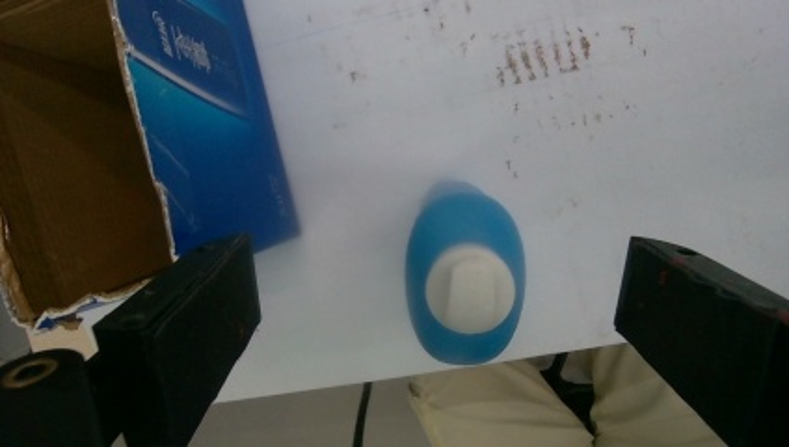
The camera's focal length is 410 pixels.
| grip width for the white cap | 31 millimeters |
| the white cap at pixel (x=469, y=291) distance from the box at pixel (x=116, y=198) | 255 millimeters |
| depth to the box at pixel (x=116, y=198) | 272 millimeters |
